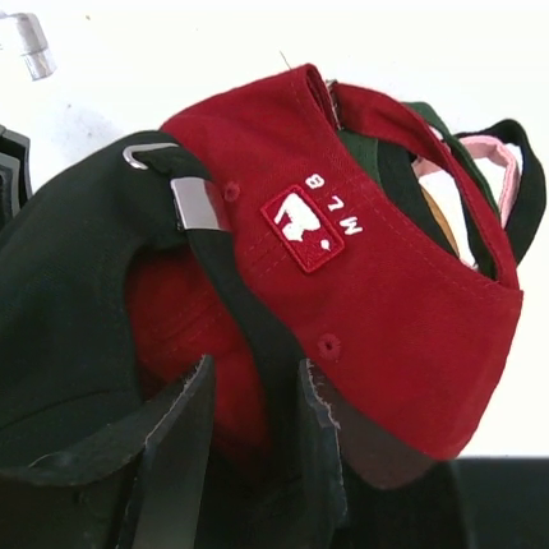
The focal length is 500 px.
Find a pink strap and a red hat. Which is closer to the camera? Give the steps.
Pink strap: pixel (484, 147), depth: about 20.2 cm
Red hat: pixel (405, 326), depth: about 17.0 cm
Depths: 17.0 < 20.2
Answer: red hat
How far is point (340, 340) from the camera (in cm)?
16.8
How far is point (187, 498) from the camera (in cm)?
10.5
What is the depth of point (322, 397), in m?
0.109
